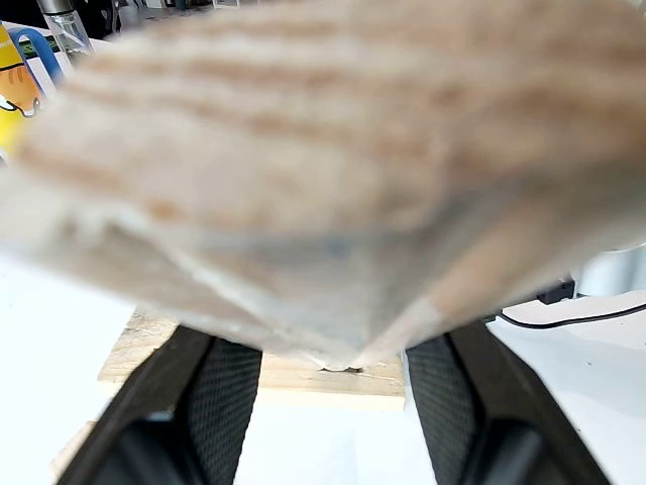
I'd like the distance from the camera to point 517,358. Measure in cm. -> The depth is 6.3 cm.
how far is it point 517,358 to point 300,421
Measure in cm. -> Around 20.8 cm, point to point.
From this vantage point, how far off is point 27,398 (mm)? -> Close to 247 mm.
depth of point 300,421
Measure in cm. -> Around 23.5 cm.
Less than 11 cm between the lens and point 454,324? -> Yes
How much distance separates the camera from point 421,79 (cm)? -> Point 421,79 sits about 6.0 cm away.
